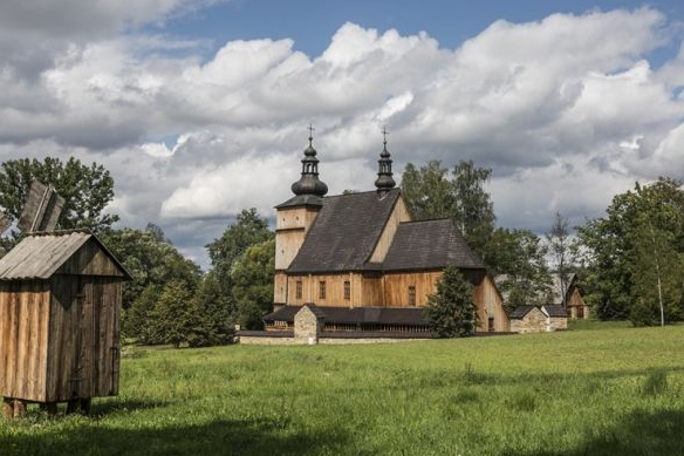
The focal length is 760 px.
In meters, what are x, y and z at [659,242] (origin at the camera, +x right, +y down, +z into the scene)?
(22.52, 1.01, 54.58)

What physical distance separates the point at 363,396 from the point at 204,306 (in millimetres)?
43455

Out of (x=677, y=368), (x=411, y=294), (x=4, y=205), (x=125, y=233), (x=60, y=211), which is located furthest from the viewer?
(x=125, y=233)

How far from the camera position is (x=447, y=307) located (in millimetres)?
52928

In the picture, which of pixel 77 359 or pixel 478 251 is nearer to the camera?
pixel 77 359

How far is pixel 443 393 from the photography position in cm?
1519

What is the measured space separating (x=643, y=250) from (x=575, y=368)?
33736 millimetres

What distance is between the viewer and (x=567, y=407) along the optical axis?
12.1 metres

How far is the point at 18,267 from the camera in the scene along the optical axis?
13.0 metres

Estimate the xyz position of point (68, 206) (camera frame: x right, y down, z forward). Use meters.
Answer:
(-19.80, -1.53, 53.95)

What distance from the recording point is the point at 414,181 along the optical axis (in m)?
78.9

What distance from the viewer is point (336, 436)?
10.3 metres

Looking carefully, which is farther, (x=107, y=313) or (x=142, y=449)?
(x=107, y=313)

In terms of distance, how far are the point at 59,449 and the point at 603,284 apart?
66052mm

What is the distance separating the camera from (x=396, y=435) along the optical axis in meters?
10.2

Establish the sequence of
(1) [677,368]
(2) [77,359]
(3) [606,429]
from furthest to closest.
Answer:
(1) [677,368] → (2) [77,359] → (3) [606,429]

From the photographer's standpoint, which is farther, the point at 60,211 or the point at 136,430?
the point at 60,211

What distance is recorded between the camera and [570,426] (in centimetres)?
1023

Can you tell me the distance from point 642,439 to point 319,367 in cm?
1709

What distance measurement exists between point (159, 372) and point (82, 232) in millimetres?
12190

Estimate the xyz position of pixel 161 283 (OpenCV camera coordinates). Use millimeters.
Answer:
(-18995, 5780, 78528)

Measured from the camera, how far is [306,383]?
1886cm

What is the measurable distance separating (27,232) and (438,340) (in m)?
36.1
